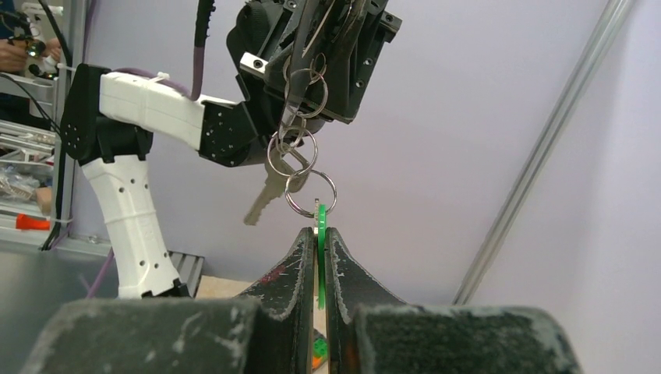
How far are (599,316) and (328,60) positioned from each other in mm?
749

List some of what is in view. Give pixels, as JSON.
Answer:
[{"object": "green key", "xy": [319, 230]}]

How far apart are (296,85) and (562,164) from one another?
81.1 cm

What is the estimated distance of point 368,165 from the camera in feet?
2.569

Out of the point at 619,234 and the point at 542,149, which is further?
the point at 542,149

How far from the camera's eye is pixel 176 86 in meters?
0.374

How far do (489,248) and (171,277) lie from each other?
0.794 m

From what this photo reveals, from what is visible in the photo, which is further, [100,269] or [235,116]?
[100,269]

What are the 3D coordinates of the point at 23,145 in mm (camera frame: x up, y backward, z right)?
(129, -977, -901)

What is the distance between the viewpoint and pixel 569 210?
0.750 m

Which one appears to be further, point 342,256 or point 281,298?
point 342,256

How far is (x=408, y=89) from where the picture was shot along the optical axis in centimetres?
73.1

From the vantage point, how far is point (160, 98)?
1.203 ft

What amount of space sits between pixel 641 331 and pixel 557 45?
1.957 feet

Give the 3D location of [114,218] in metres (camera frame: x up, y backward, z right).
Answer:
(-0.039, -0.441, -0.285)

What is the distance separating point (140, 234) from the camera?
446 mm

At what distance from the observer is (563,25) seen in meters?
0.735

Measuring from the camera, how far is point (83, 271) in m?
0.646
